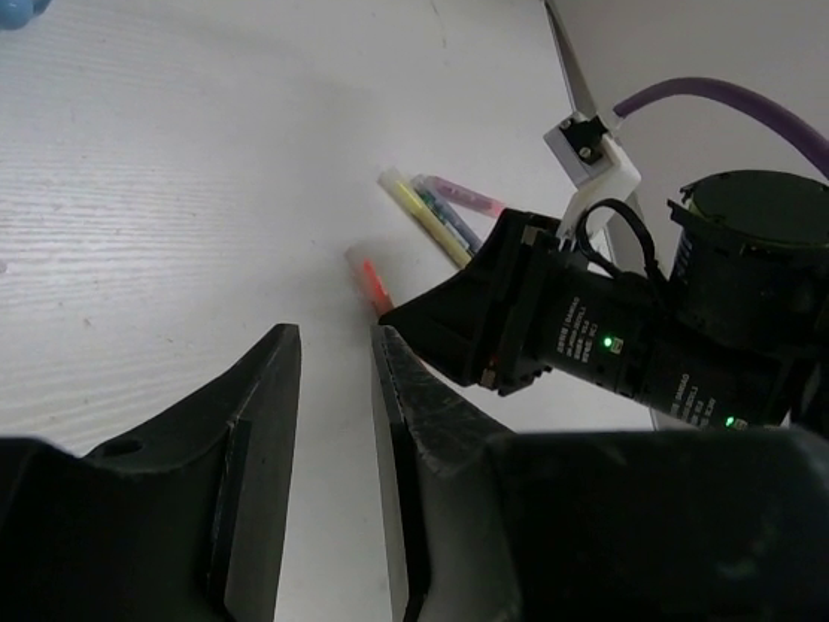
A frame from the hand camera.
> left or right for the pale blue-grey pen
The pale blue-grey pen? right.
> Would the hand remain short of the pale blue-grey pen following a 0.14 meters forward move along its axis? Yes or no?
Yes.
